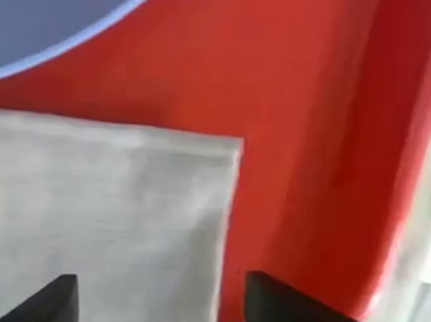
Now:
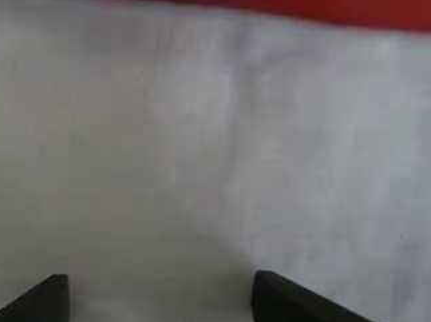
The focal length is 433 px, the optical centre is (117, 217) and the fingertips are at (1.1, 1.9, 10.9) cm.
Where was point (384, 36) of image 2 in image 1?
[12, 114]
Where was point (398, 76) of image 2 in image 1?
[25, 140]
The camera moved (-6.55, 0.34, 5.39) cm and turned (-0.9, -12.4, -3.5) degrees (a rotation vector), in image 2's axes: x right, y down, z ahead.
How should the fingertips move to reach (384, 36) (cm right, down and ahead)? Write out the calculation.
In image 1: (12, 114)
Lens distortion: small
Corrected for the turn = (12, 114) rotated by (0.9, 12.4, 3.5) degrees = (114, 106)
Shift in x = 114 - 384 = -270 px
Pixels from centre = 114 - 117 = -3 px
Depth = (focal length · move right - pixels from centre · move ahead) / shift = (433 · (-6.55) - (-3) · 5.39) / (-270) = (-2836.15 - (-16.17)) / (-270) = -2819.98 / (-270) = 10.4 cm
Right of the camera = (x - centre x) · depth / focal length = (384 - 117) · 10.4 / 433 = 6.4 cm
Down from the camera = (y - centre y) · depth / focal length = (36 - 217) · 10.4 / 433 = -4.3 cm
From the fingertips = (right, down, depth) - fingertips = (6.4, -4.3, 10.4) - (1.1, 1.9, 10.9) = (5.3, -6.2, -0.5) cm
Would the fingertips close on that exact spot? no
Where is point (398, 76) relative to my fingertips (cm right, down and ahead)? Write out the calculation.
In image 1: (25, 140)
Lens distortion: small
Corrected for the turn = (25, 140) rotated by (0.9, 12.4, 3.5) degrees = (125, 132)
Shift in x = 125 - 398 = -273 px
Pixels from centre = 125 - 117 = 8 px
Depth = (focal length · move right - pixels from centre · move ahead) / shift = (433 · (-6.55) - 8 · 5.39) / (-273) = (-2836.15 - 43.12) / (-273) = -2879.27 / (-273) = 10.5 cm
Right of the camera = (x - centre x) · depth / focal length = (398 - 117) · 10.5 / 433 = 6.8 cm
Down from the camera = (y - centre y) · depth / focal length = (76 - 217) · 10.5 / 433 = -3.4 cm
From the fingertips = (right, down, depth) - fingertips = (6.8, -3.4, 10.5) - (1.1, 1.9, 10.9) = (5.7, -5.3, -0.4) cm
Would the fingertips close on that exact spot? no
